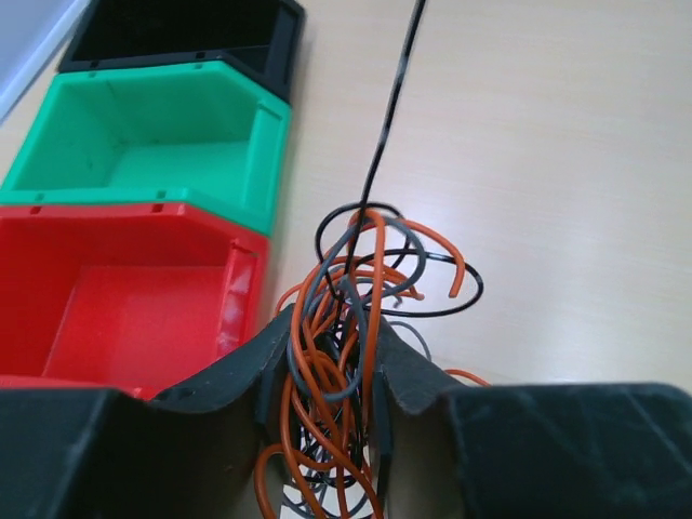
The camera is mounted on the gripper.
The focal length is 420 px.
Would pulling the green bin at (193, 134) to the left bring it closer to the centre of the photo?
no

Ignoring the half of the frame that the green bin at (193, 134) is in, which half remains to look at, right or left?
right

